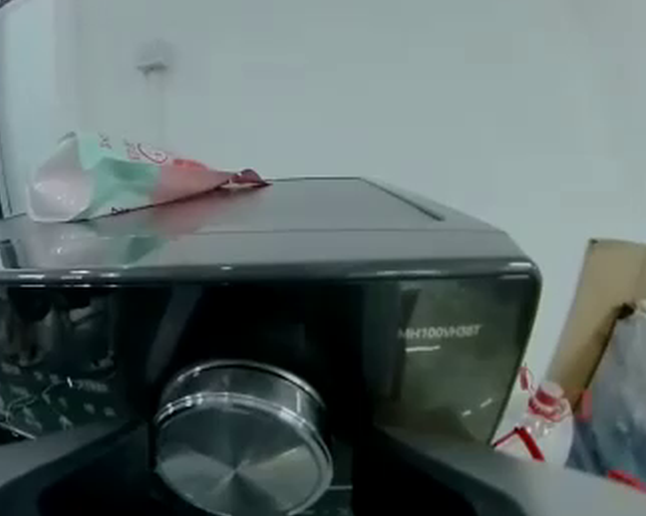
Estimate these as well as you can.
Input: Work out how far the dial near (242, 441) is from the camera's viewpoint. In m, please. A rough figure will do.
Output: 0.08
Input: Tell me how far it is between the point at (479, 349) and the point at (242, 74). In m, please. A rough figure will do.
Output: 0.87
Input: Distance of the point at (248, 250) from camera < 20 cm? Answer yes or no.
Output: yes
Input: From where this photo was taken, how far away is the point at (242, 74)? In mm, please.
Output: 737
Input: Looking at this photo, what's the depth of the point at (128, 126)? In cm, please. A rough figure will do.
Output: 76
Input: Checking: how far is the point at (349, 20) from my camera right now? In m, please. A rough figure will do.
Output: 0.70
